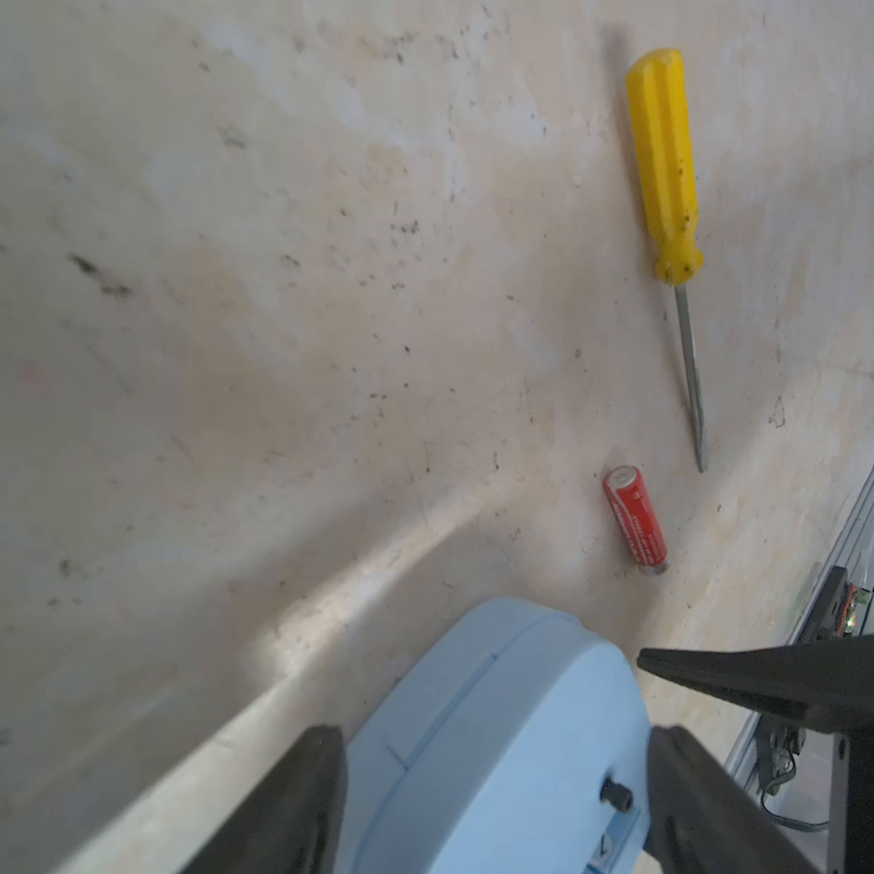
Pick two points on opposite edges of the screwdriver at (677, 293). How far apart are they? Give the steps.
Physical size ≈ 15.3 cm
Edge pixels: (652, 51), (696, 463)
Apparent size = √((696 − 652)² + (463 − 51)²) = 414 px
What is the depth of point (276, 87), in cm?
9.0
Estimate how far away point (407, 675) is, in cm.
12.8
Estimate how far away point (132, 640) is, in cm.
8.6
